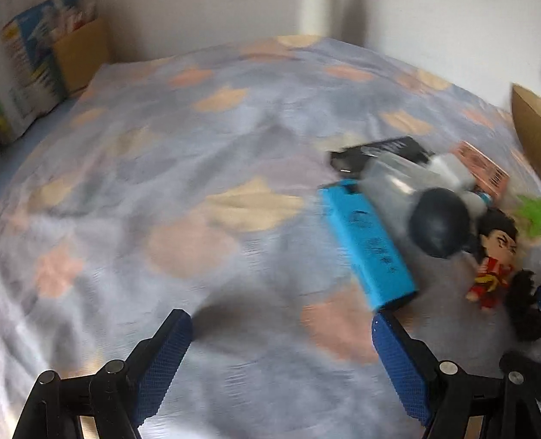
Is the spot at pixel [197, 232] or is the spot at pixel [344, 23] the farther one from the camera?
The spot at pixel [344, 23].

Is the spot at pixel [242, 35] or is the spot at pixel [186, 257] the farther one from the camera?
The spot at pixel [242, 35].

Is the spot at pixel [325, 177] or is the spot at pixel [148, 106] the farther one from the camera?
The spot at pixel [148, 106].

